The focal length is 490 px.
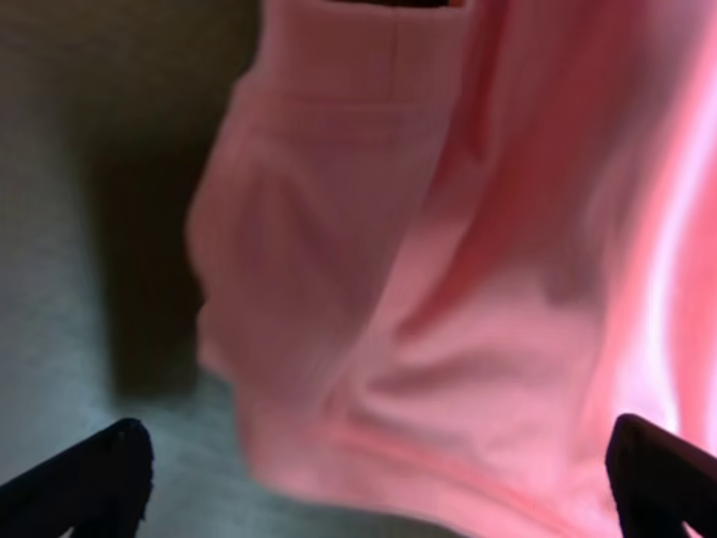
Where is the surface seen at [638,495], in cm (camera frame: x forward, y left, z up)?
(7.3, -4.3, -3.5)

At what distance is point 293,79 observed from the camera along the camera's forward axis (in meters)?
0.117

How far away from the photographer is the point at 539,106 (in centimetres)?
13.2

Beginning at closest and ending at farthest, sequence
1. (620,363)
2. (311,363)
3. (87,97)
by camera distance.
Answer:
(87,97) → (311,363) → (620,363)

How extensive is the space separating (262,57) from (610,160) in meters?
0.101

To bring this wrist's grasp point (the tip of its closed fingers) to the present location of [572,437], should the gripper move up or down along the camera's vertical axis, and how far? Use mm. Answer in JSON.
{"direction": "down", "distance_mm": 21}

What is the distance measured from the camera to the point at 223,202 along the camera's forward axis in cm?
11.9

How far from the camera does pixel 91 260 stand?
0.380ft

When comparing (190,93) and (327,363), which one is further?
(327,363)

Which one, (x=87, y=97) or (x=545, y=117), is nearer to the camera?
(x=87, y=97)

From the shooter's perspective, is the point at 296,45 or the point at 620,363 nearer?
the point at 296,45

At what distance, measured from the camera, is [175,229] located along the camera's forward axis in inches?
4.66

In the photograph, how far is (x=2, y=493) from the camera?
0.066 meters

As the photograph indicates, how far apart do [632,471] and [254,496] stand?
0.101 m

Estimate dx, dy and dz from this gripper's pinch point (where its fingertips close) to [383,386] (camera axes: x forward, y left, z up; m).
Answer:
(0.044, -0.006, 0.000)

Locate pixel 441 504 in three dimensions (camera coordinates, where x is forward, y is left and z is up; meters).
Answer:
(0.151, -0.026, -0.074)

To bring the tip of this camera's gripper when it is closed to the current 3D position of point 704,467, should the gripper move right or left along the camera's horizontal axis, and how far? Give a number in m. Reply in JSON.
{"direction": "right", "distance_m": 0.048}

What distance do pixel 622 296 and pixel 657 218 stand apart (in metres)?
0.026

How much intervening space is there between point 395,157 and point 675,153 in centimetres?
8.9

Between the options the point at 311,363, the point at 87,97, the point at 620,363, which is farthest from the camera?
the point at 620,363

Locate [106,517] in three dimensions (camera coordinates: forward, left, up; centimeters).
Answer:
(8.4, 4.4, -4.3)

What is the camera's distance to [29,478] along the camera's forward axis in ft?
0.228

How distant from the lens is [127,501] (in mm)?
89

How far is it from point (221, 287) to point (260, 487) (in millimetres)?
59

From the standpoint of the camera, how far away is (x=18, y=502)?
64 millimetres

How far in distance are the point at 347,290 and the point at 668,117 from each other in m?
0.108

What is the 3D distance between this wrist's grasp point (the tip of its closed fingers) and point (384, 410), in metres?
0.046
